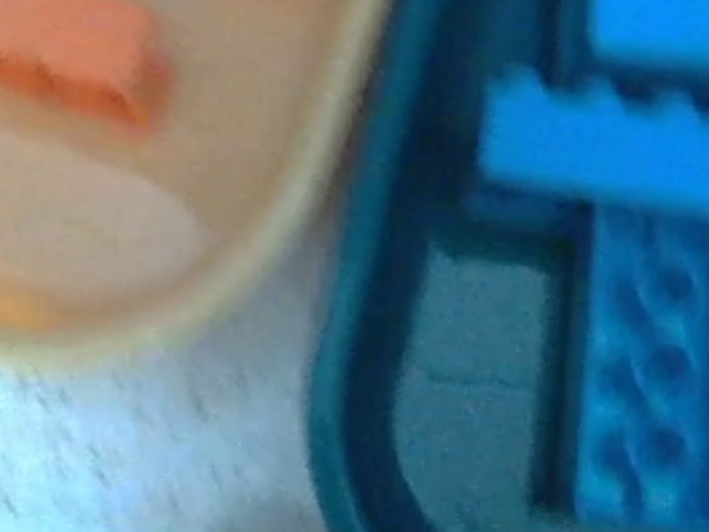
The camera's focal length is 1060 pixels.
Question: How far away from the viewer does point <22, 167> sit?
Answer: About 0.240 metres

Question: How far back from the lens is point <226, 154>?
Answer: About 0.242 metres

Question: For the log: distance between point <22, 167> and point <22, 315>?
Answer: About 0.035 metres

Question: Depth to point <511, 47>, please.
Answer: About 0.252 metres

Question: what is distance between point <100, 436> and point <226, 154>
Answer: About 0.069 metres

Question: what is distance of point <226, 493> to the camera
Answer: About 0.231 metres

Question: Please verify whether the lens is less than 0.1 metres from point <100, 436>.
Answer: No

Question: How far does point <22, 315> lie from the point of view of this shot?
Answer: About 0.231 metres

